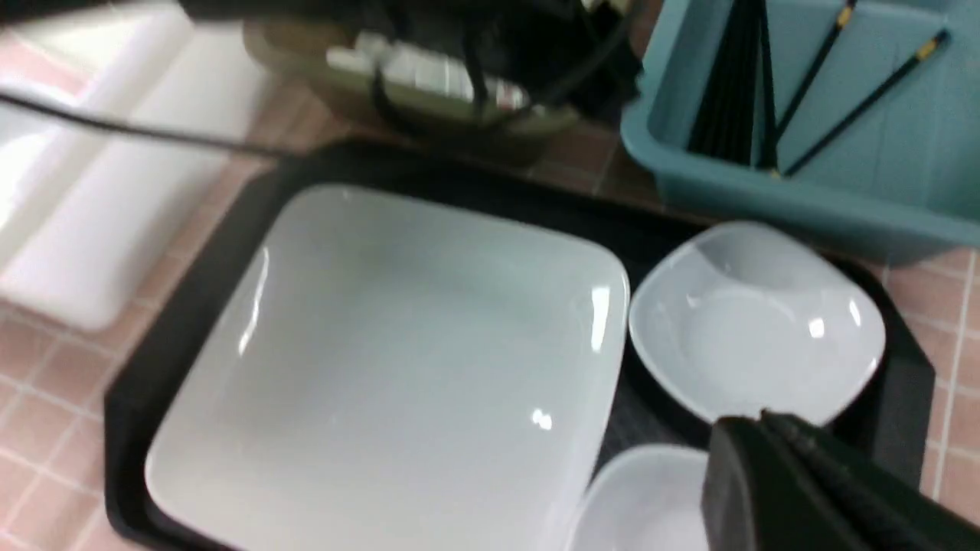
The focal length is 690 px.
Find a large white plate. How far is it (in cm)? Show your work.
Pixel: (386, 419)
Edges: (205, 346), (602, 437)
Apparent span = sqrt((602 - 205)^2 + (437 - 346)^2) = 407 px
Real span ≈ 24.3 cm
Depth = focal length * real span / apparent span = 690 * 24.3 / 407 = 41.2 cm
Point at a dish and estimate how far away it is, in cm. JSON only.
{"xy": [756, 327], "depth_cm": 41.9}
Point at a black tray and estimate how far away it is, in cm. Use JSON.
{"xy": [883, 425], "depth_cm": 36.7}
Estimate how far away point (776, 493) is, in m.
0.086
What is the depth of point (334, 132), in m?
0.509
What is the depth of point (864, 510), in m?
0.083
